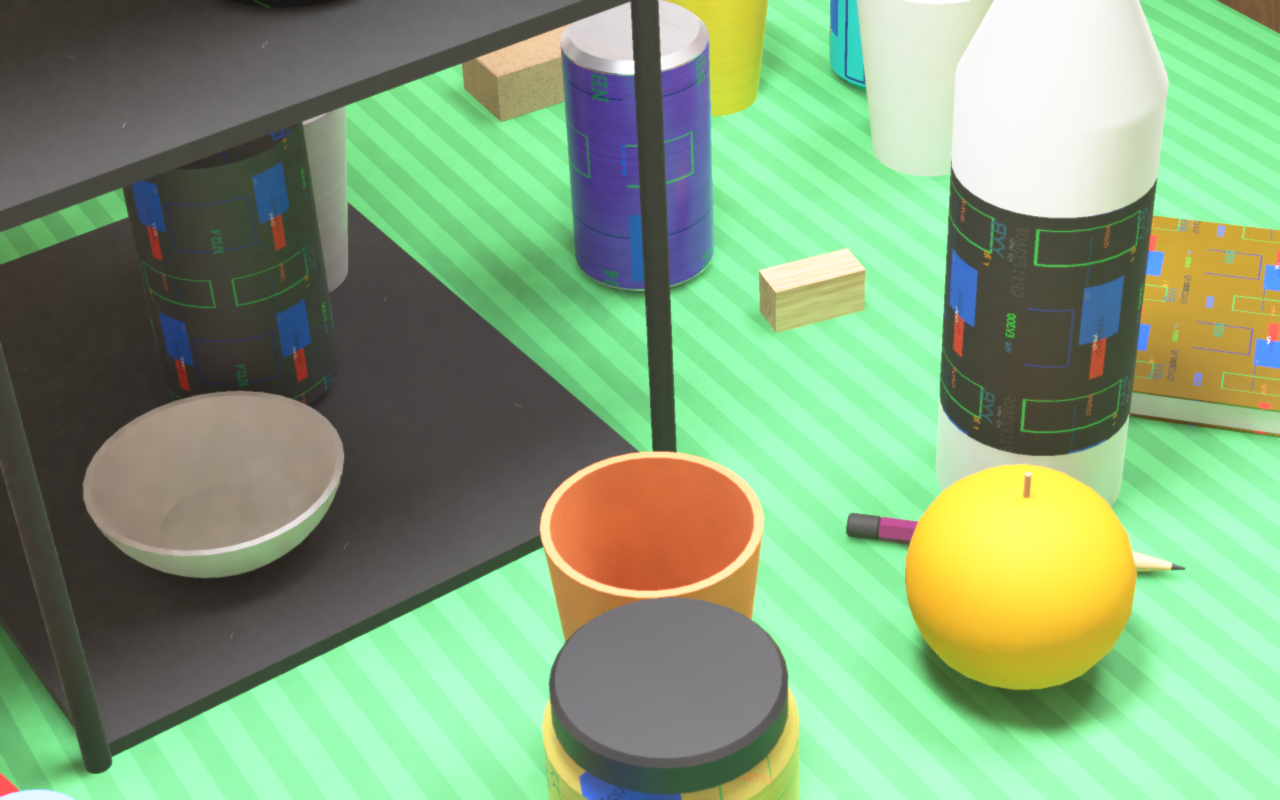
(1) How far off is the bowl seen at (x=215, y=482) from whoever took this picture? In centimeters, please. A rough figure will do.
Solution: Approximately 92 cm
(2) How far off is the can seen at (x=615, y=148) from whoever took this picture? In centimeters, please. A rough figure will do.
Solution: Approximately 98 cm
(3) How far off is the block seen at (x=811, y=290) from whoever took this picture? In centimeters, please. A rough figure will do.
Solution: Approximately 100 cm
(4) How far off is the jar seen at (x=237, y=272) from whoever took this picture? In centimeters, please. A rough figure will do.
Solution: Approximately 90 cm
(5) How far off is the surface at (x=871, y=733) from whoever took this picture? In centimeters, please. A rough figure will do.
Solution: Approximately 80 cm
